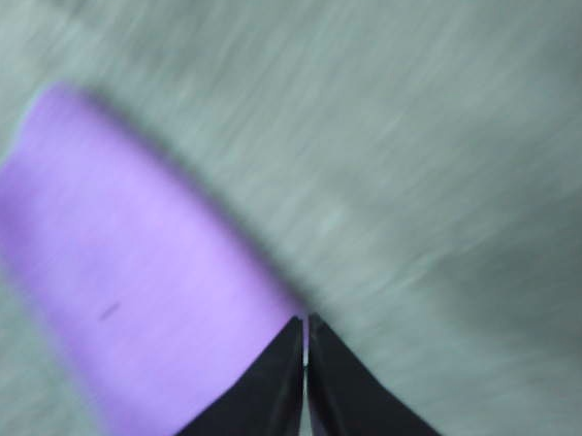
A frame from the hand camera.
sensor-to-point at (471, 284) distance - 19.4 cm
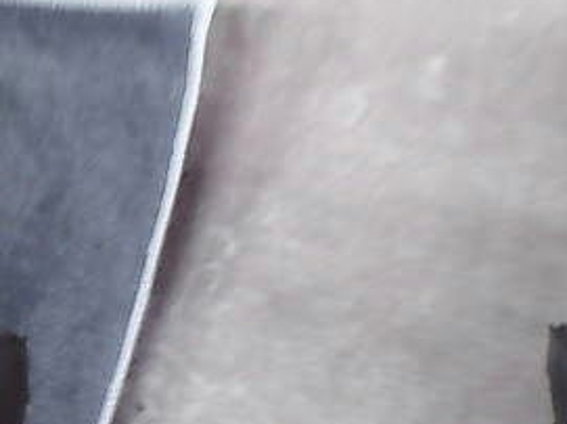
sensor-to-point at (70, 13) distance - 37.1 cm
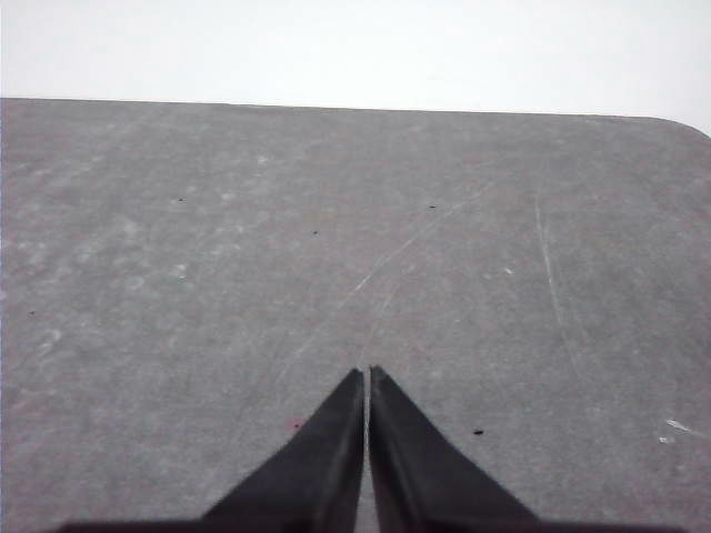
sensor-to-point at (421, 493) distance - 7.2 cm
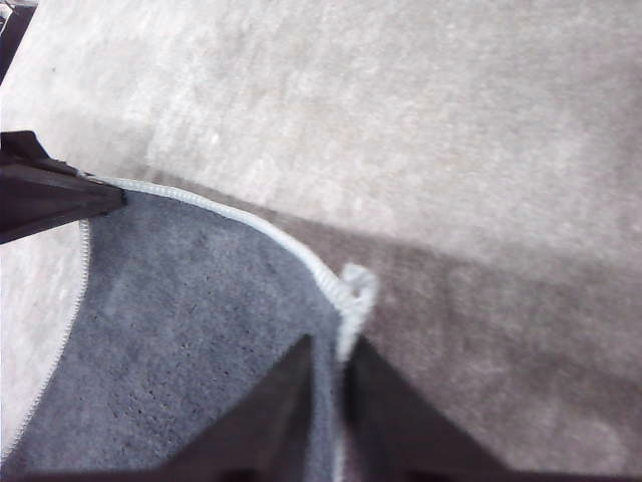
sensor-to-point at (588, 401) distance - 11.5 cm
